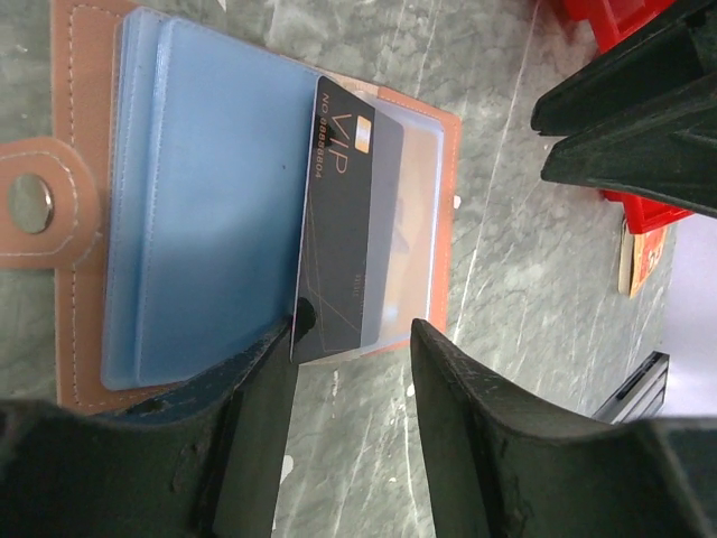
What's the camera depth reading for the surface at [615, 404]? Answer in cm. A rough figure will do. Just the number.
49
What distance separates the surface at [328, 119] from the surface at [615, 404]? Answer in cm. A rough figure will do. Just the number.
50
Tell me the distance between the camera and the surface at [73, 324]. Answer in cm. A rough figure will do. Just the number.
11
